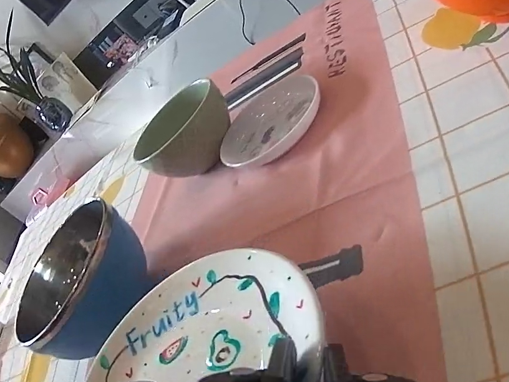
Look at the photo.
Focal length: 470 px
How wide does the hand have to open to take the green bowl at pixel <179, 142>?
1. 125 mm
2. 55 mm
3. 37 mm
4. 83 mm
4. 83 mm
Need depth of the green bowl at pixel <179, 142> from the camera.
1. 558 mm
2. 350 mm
2. 350 mm
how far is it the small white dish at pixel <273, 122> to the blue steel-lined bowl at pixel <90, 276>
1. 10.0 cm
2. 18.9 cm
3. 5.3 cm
2. 18.9 cm
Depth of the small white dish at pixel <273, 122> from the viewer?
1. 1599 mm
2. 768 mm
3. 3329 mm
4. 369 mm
4. 369 mm
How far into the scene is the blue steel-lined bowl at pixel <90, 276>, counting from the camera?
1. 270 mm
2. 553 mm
1. 270 mm
